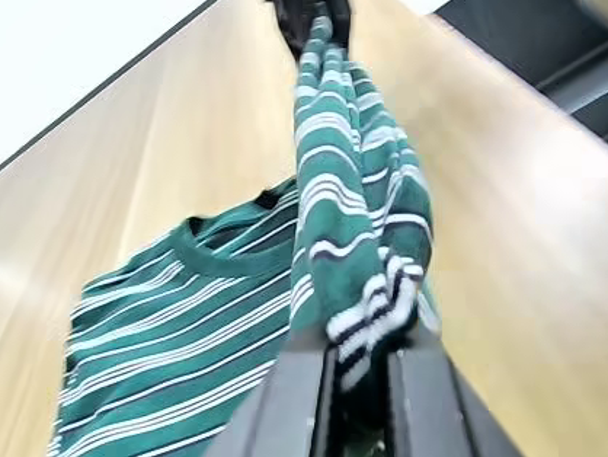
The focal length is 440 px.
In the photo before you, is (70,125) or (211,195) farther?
(70,125)

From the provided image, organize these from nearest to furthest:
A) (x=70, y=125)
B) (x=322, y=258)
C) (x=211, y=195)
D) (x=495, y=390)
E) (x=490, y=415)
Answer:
(x=490, y=415), (x=322, y=258), (x=495, y=390), (x=211, y=195), (x=70, y=125)

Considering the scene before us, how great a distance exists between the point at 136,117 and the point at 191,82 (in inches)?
3.50

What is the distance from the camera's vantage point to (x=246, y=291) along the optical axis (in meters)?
0.238

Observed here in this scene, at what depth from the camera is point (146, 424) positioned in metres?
0.211

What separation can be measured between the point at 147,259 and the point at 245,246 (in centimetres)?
9.1

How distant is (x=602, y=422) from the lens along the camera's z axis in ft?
0.372

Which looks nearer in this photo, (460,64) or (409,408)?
(409,408)

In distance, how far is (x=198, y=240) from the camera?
0.946 ft

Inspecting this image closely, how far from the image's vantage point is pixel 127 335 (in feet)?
0.890

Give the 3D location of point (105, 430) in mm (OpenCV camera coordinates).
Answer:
(-99, 101, 223)

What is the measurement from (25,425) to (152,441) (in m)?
0.131

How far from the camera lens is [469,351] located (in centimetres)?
15.1

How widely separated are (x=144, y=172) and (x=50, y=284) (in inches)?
5.08

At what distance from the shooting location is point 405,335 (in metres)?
0.078

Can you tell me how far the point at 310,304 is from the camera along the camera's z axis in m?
0.090

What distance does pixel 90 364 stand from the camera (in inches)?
10.46

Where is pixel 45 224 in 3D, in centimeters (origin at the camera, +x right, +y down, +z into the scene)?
(-27.3, -0.1, 50.9)

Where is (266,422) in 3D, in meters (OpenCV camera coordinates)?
(-0.006, 0.029, 0.065)

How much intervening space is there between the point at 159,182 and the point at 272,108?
0.121 metres

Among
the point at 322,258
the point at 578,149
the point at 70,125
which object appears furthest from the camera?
the point at 70,125

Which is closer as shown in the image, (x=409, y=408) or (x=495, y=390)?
(x=409, y=408)

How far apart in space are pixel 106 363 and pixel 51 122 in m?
0.726
